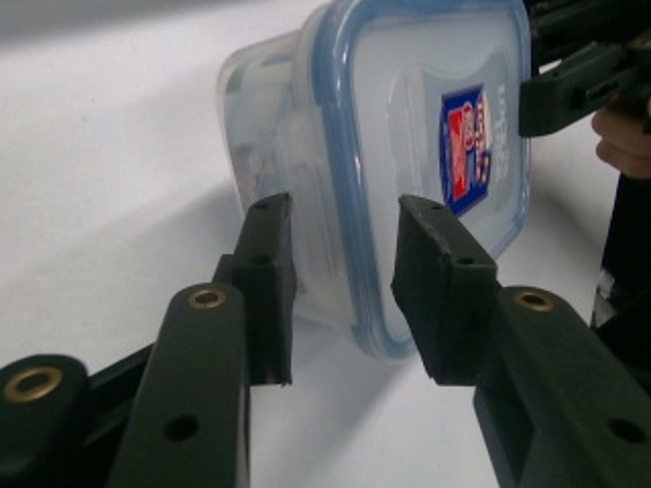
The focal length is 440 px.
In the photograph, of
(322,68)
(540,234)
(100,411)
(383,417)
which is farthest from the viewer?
(540,234)

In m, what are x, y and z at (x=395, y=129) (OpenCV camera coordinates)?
(0.018, -0.030, 0.115)

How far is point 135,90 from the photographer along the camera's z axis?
0.160m

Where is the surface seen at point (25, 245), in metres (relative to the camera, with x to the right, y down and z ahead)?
(-0.081, 0.000, 0.116)

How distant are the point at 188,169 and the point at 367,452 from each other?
0.112m

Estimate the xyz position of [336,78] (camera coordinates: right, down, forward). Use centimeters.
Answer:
(0.2, -3.5, 9.4)

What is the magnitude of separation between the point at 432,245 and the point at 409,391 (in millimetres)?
90

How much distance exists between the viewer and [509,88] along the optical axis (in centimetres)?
16.5

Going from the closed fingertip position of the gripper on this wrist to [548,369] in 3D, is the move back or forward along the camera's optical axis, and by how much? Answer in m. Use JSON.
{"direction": "back", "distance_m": 0.053}

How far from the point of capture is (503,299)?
7.5cm

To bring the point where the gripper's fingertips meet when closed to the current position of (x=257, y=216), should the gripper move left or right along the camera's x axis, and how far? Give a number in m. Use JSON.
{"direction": "left", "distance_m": 0.023}

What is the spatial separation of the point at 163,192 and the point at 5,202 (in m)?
0.044

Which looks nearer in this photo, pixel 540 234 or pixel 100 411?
pixel 100 411

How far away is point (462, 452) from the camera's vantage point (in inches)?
6.20

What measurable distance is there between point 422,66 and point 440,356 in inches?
3.09

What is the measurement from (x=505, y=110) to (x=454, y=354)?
11.8 cm

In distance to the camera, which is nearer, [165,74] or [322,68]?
[322,68]

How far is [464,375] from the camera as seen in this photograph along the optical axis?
3.31 inches

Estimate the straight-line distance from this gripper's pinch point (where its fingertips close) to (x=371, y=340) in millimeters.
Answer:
24

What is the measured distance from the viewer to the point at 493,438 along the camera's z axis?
2.87 inches

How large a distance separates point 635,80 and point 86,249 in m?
0.206

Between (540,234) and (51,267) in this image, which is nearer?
(51,267)

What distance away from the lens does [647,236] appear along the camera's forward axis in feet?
1.222

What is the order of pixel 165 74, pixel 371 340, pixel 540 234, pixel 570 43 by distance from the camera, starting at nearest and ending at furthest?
pixel 371 340 < pixel 165 74 < pixel 570 43 < pixel 540 234

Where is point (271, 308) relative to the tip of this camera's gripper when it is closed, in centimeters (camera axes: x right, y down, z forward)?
(-1.7, 0.9, -3.4)

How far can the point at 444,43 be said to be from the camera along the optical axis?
0.126 meters

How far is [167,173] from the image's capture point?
150 mm
